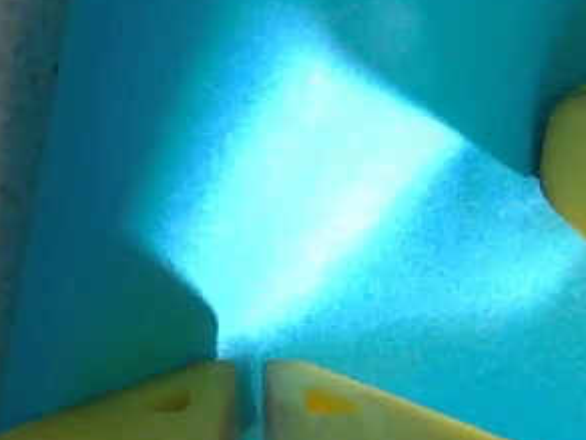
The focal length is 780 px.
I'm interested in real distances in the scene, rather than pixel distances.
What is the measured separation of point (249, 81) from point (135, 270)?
0.024 meters

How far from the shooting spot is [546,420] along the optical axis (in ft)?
0.413

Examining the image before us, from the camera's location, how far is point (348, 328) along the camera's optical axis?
0.102 meters

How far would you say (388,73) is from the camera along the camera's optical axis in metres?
0.096

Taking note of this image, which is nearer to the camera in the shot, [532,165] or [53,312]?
[53,312]

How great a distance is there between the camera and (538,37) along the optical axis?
0.359 feet

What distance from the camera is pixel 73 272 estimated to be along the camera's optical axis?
0.080m

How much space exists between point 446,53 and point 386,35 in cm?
1.0

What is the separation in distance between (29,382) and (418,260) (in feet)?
0.169

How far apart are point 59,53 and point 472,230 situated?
0.200ft

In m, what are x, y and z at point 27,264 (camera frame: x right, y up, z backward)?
(-0.027, -0.004, -0.079)

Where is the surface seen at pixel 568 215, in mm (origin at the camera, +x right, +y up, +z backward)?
(38, 1, -113)

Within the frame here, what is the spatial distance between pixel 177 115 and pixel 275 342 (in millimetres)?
31

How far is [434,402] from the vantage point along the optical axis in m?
0.113

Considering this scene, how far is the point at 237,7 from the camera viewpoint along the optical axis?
0.083 metres

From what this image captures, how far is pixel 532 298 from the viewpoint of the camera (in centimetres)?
11.8

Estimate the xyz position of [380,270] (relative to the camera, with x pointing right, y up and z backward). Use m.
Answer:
(0.011, -0.006, -0.103)

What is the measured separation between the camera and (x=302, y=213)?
9.4cm

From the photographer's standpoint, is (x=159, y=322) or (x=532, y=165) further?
(x=532, y=165)

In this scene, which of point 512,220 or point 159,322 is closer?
point 159,322

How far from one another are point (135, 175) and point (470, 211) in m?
0.049
